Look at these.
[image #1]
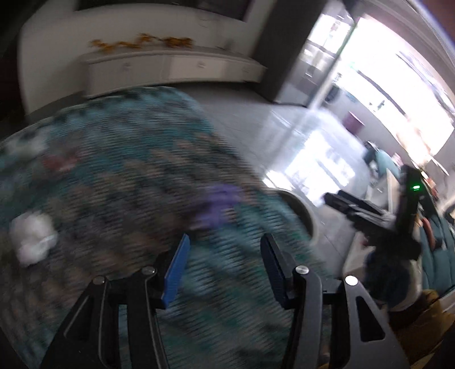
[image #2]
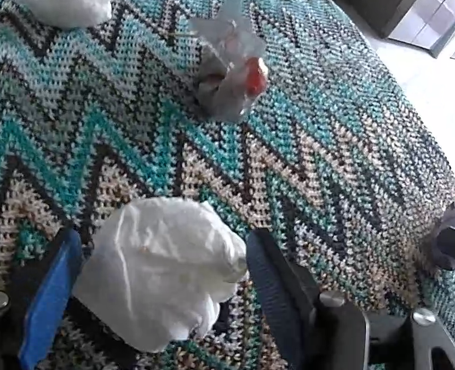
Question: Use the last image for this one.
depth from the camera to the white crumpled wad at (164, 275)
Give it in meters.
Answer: Maybe 0.11 meters.

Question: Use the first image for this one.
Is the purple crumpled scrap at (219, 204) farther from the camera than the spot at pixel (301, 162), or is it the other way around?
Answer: The spot at pixel (301, 162), it's more distant.

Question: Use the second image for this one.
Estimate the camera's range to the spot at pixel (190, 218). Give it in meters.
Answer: Somewhere near 0.12 meters.

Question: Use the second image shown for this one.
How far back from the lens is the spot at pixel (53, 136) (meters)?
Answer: That's 0.15 meters.

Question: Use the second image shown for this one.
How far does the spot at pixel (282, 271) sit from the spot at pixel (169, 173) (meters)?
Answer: Estimated: 0.09 meters.

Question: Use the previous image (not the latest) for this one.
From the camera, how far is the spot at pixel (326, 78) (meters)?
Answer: The camera is 1.92 meters from the spot at pixel (326, 78).

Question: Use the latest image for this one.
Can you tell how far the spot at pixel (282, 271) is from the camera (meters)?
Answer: Roughly 0.09 meters from the viewpoint.

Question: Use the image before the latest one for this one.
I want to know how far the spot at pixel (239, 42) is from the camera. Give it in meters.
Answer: The spot at pixel (239, 42) sits about 1.45 meters away.

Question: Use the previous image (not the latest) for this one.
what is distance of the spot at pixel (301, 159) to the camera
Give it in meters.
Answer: The spot at pixel (301, 159) sits about 1.30 meters away.

